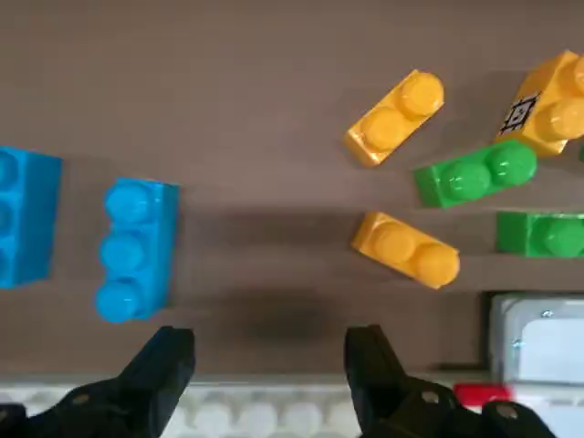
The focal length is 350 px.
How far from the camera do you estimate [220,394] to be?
0.837ft

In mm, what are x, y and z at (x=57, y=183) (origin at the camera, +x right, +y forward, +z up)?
(-181, 267, 30)

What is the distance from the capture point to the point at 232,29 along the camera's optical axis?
10.49 inches

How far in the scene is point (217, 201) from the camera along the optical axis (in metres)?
0.273

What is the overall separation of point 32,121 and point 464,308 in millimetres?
367

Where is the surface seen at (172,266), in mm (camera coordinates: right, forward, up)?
(-95, 275, -34)

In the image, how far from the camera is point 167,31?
0.266m

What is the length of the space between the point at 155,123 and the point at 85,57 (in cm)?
7.2

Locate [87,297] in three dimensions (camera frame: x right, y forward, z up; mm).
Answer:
(-163, 275, -59)

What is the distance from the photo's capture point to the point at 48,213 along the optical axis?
0.860 ft

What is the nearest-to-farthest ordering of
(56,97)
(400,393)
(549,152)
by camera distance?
(400,393) → (549,152) → (56,97)

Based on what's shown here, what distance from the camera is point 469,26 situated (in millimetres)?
270

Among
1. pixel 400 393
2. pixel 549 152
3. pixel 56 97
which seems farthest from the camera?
pixel 56 97

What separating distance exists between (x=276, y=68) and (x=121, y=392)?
0.791 feet

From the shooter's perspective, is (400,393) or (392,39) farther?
(392,39)

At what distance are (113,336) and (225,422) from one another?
11.2 centimetres

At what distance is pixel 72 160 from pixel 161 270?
112mm

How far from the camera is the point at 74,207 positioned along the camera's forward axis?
0.890ft

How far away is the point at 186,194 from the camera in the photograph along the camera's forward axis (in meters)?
0.272

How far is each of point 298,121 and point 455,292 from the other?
0.183 m

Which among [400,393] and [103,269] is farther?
[103,269]

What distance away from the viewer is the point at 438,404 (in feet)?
0.292

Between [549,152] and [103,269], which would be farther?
[103,269]
